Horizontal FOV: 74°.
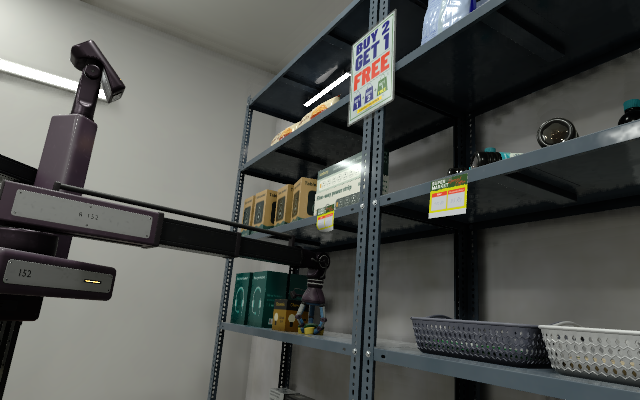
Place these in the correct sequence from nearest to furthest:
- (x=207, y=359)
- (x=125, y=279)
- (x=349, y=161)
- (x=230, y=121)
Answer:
1. (x=349, y=161)
2. (x=125, y=279)
3. (x=207, y=359)
4. (x=230, y=121)

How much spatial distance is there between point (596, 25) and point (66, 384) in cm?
268.3

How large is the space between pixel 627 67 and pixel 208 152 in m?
2.317

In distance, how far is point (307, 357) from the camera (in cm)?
216.0

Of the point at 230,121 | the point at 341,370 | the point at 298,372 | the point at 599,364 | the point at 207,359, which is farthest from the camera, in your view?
the point at 230,121

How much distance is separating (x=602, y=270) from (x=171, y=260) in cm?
222.3

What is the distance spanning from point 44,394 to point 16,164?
5.121 feet

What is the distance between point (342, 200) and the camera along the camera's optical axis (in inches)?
60.08

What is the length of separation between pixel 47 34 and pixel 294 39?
4.744 feet

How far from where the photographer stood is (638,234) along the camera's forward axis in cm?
102.3

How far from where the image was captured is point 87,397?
7.368ft

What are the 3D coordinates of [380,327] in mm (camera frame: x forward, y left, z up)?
(1739, -246, -518)

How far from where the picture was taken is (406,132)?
1718mm

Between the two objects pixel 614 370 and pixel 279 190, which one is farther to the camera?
pixel 279 190

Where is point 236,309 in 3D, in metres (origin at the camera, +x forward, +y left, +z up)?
(2.060, 0.402, -0.528)

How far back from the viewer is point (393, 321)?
1.681m

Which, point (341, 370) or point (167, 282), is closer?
point (341, 370)

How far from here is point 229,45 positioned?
2.918 meters

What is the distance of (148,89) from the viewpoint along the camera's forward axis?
2711mm

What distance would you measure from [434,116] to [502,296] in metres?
0.670

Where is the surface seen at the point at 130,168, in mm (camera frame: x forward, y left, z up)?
(2567, 1138, 189)

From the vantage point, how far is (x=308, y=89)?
217.7cm

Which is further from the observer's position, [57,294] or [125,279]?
[125,279]
